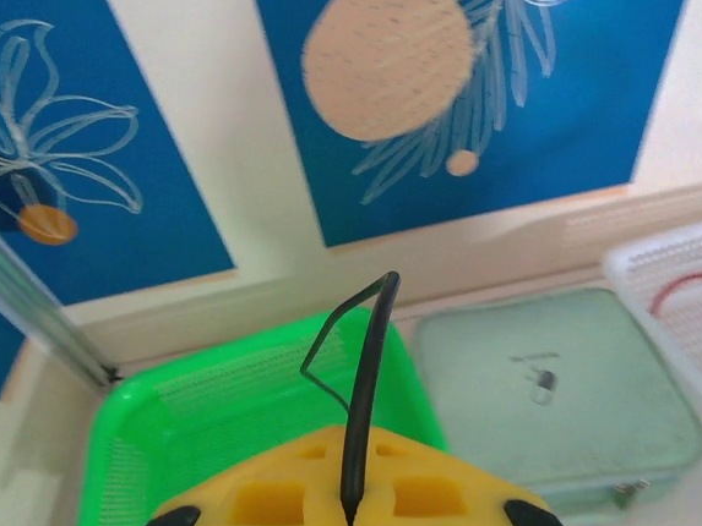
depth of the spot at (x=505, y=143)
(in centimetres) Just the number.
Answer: 57.5
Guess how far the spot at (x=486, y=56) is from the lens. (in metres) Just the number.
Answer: 0.499
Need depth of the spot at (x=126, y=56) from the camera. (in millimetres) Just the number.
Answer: 453
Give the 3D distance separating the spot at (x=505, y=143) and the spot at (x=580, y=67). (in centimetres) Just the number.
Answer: 10.8
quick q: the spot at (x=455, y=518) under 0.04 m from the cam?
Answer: No
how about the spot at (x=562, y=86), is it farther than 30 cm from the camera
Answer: Yes
